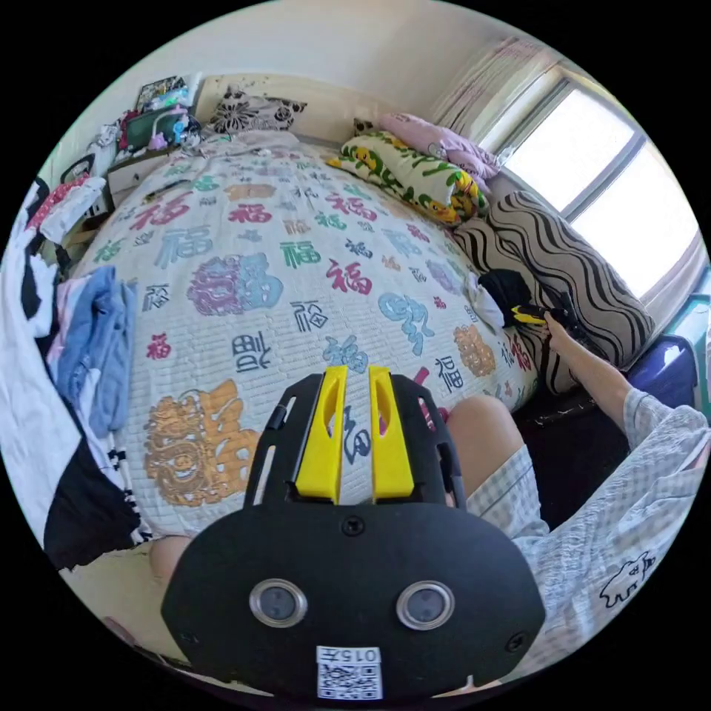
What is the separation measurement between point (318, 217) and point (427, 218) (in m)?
0.966

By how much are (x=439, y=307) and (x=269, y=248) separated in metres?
0.634

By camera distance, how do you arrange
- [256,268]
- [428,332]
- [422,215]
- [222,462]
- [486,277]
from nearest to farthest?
[222,462] → [256,268] → [428,332] → [486,277] → [422,215]

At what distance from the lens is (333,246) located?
66.3 centimetres

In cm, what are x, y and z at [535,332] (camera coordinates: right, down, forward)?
(104.9, -17.8, 96.5)

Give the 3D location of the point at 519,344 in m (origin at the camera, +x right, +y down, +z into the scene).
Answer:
(0.923, -0.100, 0.988)

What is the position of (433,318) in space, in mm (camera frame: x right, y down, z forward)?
(265, -154, 703)

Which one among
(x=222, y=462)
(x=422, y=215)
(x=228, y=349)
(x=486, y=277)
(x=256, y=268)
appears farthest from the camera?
(x=422, y=215)

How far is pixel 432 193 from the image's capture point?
104.6 centimetres

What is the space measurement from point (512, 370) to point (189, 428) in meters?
1.165

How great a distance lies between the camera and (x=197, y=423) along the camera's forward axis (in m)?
0.313

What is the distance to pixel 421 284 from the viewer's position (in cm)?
76.7

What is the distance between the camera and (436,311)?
0.730 meters

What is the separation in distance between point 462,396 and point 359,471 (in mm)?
399

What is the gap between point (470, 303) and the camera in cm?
89.7

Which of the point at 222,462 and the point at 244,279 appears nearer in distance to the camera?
the point at 222,462

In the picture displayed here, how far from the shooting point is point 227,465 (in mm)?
305

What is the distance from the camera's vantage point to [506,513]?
307mm

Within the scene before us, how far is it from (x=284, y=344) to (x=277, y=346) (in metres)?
0.016

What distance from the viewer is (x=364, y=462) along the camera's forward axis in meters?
0.413

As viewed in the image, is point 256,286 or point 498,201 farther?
point 498,201

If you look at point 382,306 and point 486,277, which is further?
point 486,277

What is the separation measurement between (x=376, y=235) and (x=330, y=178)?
66.7 cm
